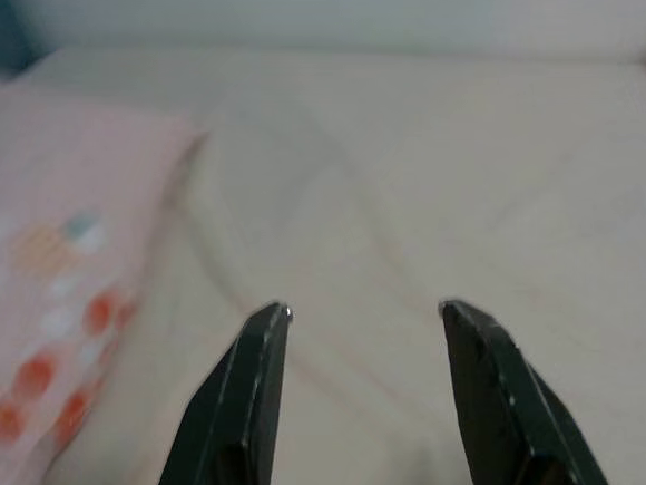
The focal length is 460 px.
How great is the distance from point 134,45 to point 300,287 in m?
0.666

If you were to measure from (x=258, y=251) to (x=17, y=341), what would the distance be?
24.6cm

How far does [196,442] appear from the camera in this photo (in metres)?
0.069

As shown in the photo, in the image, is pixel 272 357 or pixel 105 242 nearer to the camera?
pixel 272 357

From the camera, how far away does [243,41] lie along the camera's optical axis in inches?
34.37

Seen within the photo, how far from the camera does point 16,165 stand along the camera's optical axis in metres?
0.450

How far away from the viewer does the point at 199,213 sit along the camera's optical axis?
0.567 metres

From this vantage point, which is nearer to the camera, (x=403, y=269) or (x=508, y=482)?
(x=508, y=482)

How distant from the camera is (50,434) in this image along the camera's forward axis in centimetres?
33.6

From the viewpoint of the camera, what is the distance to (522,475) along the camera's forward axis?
0.068m

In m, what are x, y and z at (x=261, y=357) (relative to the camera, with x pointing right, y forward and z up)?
(-0.011, 0.083, -0.021)

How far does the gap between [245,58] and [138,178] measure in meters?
0.436

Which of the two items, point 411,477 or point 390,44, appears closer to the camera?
point 411,477

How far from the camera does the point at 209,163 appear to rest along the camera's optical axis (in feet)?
2.113

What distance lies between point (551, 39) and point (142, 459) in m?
0.959

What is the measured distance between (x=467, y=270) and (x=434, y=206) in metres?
0.108

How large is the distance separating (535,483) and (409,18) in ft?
2.979

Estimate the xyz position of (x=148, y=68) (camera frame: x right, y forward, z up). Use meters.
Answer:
(-0.316, 0.830, 0.315)

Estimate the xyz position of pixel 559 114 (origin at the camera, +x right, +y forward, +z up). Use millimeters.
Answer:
(410, 776, 222)

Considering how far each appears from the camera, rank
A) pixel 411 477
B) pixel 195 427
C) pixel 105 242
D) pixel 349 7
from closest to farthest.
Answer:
pixel 195 427 → pixel 411 477 → pixel 105 242 → pixel 349 7

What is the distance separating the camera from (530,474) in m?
0.068

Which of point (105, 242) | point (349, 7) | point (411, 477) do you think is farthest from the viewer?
point (349, 7)

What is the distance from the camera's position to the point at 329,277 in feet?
1.644
